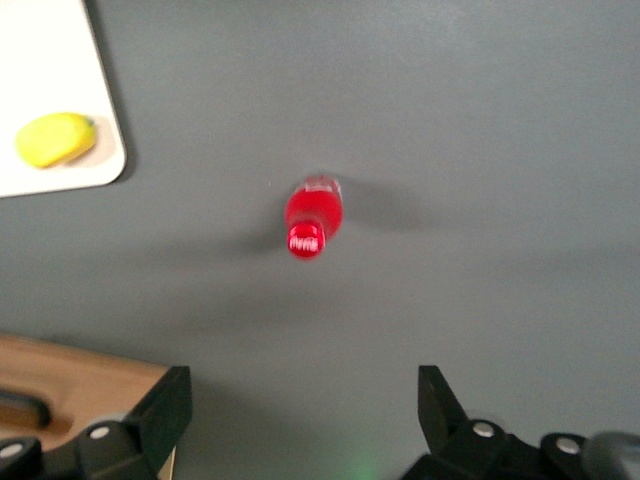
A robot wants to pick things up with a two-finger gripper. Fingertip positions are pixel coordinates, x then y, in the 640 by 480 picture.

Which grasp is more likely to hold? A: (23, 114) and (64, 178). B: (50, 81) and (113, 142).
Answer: A

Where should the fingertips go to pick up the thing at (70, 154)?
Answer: [[41, 107], [79, 168]]

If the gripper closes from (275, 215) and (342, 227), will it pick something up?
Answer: Yes

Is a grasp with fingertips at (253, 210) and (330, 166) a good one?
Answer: No

